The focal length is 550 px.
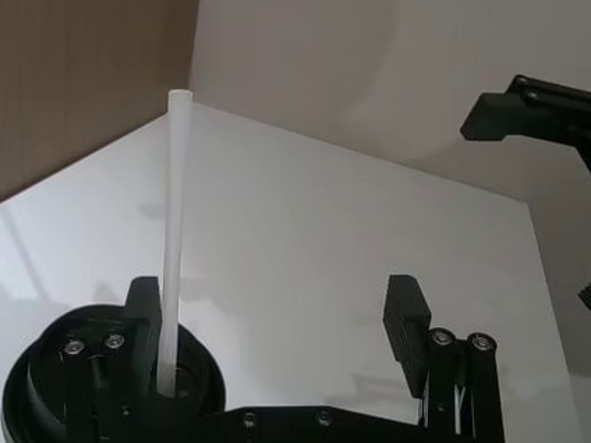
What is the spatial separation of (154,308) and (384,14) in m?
0.60

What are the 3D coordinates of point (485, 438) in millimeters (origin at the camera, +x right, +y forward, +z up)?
(49, 149, -55)

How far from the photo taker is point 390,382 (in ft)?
1.35

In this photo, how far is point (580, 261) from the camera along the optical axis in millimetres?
772

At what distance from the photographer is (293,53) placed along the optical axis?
28.95 inches

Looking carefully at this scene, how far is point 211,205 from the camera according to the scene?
56.9cm

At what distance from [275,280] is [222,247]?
2.43 inches

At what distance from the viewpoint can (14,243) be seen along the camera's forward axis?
0.44m

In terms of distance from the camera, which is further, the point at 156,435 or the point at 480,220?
the point at 480,220

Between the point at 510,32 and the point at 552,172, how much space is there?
191 mm

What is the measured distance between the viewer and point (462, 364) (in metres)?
0.16

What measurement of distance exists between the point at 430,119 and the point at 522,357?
355 millimetres

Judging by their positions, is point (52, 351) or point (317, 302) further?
point (317, 302)

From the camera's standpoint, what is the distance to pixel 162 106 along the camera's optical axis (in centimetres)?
73.7

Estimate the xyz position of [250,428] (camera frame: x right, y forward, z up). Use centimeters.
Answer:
(-1.1, 13.9, -5.1)

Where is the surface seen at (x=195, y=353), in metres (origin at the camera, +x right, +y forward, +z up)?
(-0.046, 0.252, -0.060)

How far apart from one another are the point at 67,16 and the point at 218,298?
29.5cm

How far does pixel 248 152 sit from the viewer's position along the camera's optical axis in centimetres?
70.0

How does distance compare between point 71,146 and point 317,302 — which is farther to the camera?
point 71,146

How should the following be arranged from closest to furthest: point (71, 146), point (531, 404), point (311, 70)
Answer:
point (531, 404) < point (71, 146) < point (311, 70)

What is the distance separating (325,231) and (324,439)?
441mm

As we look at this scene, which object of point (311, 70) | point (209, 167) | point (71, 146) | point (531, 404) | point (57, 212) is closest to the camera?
point (531, 404)

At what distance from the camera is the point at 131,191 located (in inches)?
21.71
